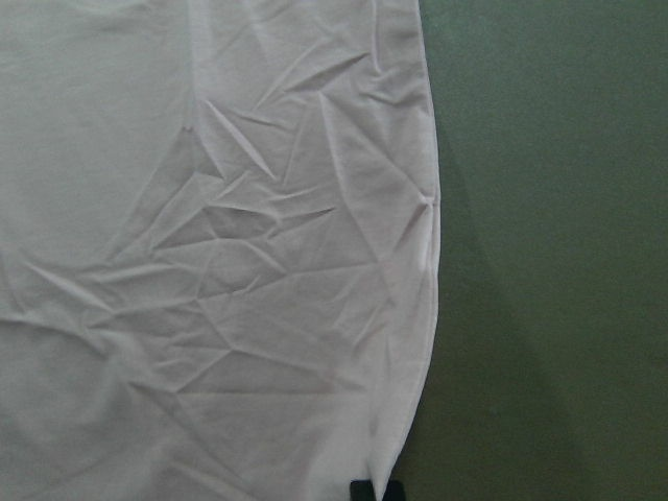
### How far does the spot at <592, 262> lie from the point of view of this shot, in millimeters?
200mm

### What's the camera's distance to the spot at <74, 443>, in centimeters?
21.9cm

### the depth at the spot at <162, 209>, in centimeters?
22.9cm

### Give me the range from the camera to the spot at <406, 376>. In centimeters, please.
20.1cm

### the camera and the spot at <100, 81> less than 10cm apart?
no

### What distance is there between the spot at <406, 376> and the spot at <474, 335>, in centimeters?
3.3cm

